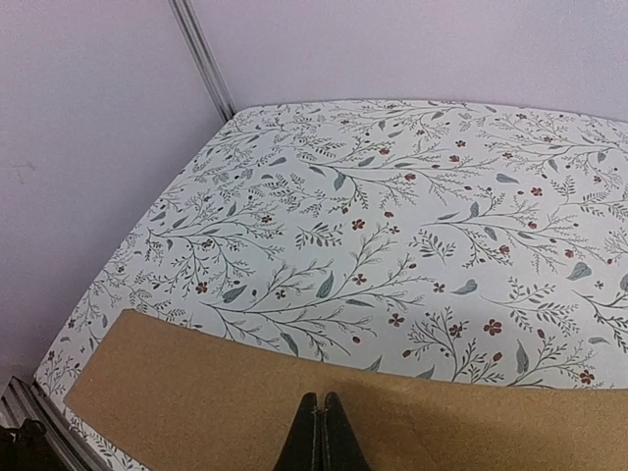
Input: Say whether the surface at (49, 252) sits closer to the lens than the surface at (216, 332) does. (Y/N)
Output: N.
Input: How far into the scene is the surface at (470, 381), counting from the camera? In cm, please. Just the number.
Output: 24.5
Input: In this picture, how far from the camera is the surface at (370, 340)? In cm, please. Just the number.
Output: 29.9
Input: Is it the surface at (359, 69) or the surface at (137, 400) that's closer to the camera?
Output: surface at (137, 400)
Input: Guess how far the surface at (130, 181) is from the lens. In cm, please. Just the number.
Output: 56.9
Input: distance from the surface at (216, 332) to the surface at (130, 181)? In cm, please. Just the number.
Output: 39.2
